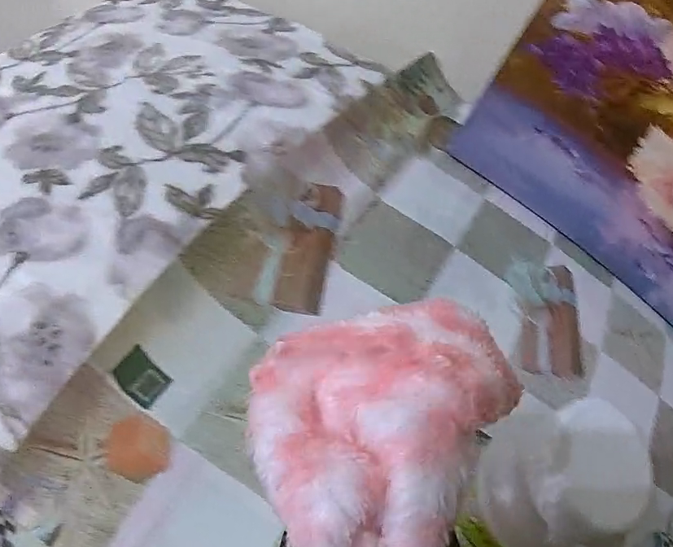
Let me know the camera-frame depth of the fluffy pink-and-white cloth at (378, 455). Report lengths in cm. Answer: Approximately 9 cm
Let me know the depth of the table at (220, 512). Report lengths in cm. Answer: Approximately 20 cm
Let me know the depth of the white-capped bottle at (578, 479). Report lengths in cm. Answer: Approximately 14 cm
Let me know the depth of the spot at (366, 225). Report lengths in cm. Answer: Approximately 31 cm
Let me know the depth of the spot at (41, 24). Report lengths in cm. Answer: Approximately 57 cm
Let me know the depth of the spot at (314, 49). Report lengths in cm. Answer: Approximately 43 cm
